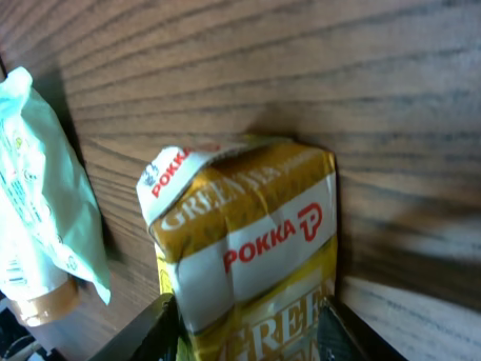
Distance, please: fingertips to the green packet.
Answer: Roughly 14.2 cm
